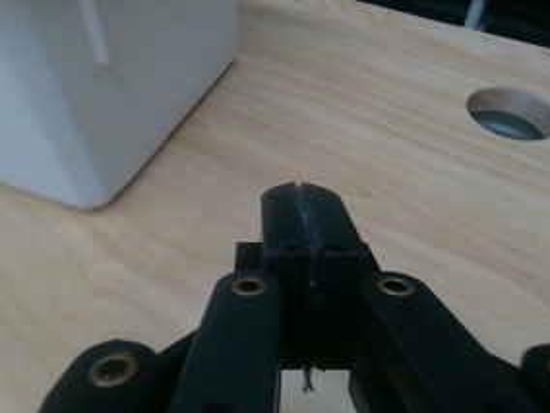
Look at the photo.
The surface at (128, 305) appears at a camera distance of 162 millimetres.
Relative to the camera, the surface at (167, 185) sits at a depth of 204 millimetres.
The surface at (438, 274) lies at a distance from the surface at (525, 266) of about 36 millimetres.
The distance between the camera and the surface at (277, 305) comes out to 71 millimetres.
